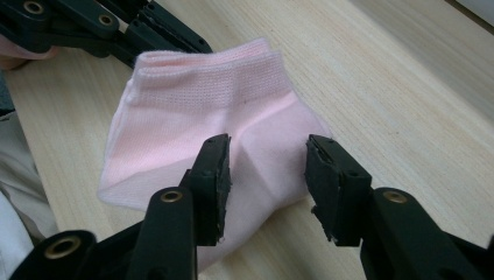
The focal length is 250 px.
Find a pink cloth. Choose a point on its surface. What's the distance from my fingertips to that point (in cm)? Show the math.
Where the fingertips would meet: at (266, 154), depth: about 11.2 cm
Pink cloth: at (198, 96), depth: about 10.6 cm
Forward = object depth - fingertip depth = 10.6 - 11.2 = -0.6 cm
Right of the fingertips: about -2.9 cm
Down from the fingertips: about -2.5 cm
Distance = sqrt(forward^2 + right^2 + down^2) = sqrt((-0.6)^2 + (-2.9)^2 + (-2.5)^2) = 3.9 cm
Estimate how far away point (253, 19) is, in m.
0.158
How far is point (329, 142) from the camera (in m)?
0.086
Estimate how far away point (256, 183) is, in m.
0.092
